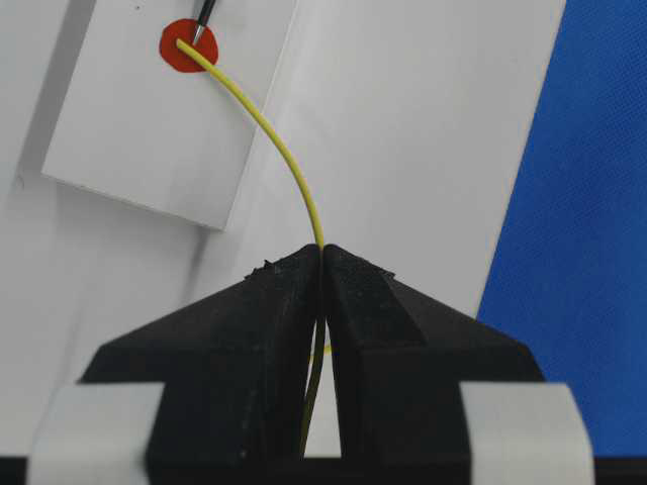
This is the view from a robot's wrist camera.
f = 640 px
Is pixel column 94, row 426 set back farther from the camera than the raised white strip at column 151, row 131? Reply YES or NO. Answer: NO
